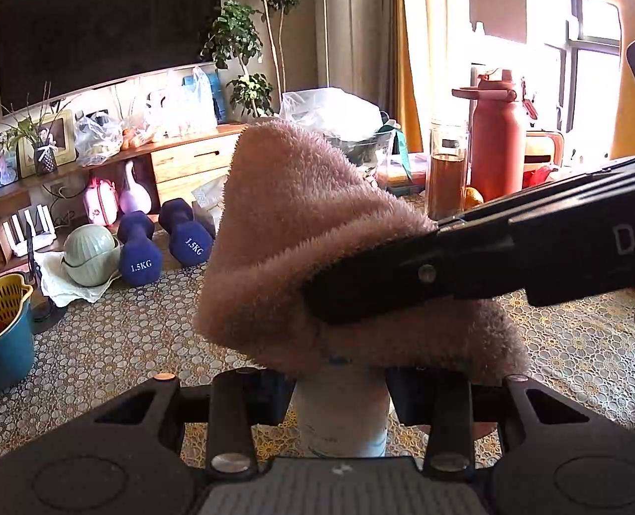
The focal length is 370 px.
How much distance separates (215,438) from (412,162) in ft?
2.347

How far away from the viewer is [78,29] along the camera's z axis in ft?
4.018

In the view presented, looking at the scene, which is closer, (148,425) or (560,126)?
(148,425)

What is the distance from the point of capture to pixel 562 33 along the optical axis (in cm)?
193.2

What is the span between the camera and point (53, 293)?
387 mm

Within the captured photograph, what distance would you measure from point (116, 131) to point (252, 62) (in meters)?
0.736

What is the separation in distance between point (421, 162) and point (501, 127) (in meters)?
0.212

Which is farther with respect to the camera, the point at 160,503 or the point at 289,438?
the point at 289,438

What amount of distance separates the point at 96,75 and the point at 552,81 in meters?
2.906

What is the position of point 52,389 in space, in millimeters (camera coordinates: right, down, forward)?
(-276, 134, 294)

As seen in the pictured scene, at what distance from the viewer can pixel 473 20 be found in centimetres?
197.7

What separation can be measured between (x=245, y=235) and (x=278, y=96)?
6.033 ft

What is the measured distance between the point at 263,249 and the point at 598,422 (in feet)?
0.308

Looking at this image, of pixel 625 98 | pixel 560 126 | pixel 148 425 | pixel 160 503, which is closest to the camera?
pixel 160 503

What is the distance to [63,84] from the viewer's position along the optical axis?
1315 millimetres

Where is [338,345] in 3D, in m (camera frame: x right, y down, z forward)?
(0.006, 0.025, 0.103)

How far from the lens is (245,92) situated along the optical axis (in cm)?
164.9

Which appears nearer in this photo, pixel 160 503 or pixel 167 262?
pixel 160 503

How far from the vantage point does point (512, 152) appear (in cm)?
54.6

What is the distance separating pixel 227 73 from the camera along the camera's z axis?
1662 mm

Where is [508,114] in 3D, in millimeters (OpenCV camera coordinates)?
(308, -236, 519)

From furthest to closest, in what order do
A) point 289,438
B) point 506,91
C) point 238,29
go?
point 238,29 > point 506,91 > point 289,438

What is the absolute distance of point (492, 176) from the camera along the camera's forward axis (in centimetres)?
57.7
